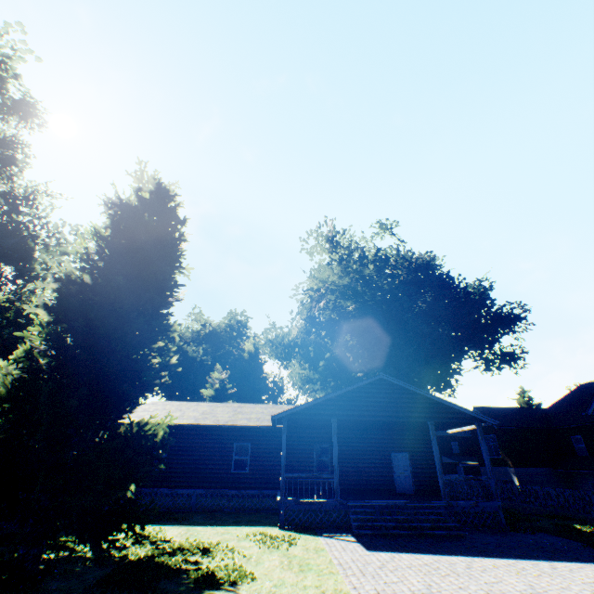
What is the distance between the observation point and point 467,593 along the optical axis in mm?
6641

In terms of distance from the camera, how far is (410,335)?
34.3 m

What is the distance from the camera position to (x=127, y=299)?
9.97 metres

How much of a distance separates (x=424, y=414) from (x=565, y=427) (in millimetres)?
22311

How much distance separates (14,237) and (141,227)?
91.1 ft

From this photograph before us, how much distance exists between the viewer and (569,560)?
9.22 meters

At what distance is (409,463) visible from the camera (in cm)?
1869

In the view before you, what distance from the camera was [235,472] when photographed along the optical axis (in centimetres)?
1789

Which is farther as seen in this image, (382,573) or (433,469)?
(433,469)

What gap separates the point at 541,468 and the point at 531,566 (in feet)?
85.0

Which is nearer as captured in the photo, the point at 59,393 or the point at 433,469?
the point at 59,393

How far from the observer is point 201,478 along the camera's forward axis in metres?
17.7

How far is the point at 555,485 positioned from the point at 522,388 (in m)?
27.7

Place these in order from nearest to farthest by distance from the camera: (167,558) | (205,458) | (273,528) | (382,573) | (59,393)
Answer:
1. (59,393)
2. (382,573)
3. (167,558)
4. (273,528)
5. (205,458)

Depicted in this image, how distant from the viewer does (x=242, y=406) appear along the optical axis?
2328 cm

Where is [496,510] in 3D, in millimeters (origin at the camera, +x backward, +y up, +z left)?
(-13602, -9797, -9117)

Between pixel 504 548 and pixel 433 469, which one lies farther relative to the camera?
pixel 433 469

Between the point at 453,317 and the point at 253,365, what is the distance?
1517 inches

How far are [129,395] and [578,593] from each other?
12.3 m

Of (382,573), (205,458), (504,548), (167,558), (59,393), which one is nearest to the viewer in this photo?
(59,393)

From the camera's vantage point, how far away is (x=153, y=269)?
11.1m

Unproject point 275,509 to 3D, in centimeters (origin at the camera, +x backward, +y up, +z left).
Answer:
(-1722, -1230, 126)

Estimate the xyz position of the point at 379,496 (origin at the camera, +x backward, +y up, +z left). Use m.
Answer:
(-16.34, -10.96, -4.52)
